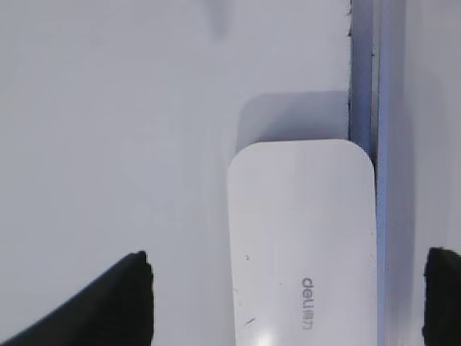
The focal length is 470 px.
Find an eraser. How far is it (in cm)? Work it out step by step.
Pixel: (301, 309)
Opposite edges: (232, 287), (374, 283)
Apparent size = sqrt((374 - 232)^2 + (287 - 283)^2) = 142 px
Real size ≈ 5.9 cm
Distance from the camera = focal length * real size / apparent size = 470 * 5.9 / 142 = 19.5 cm
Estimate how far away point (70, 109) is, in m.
0.203
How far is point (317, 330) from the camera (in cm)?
19.9
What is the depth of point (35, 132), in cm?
20.3
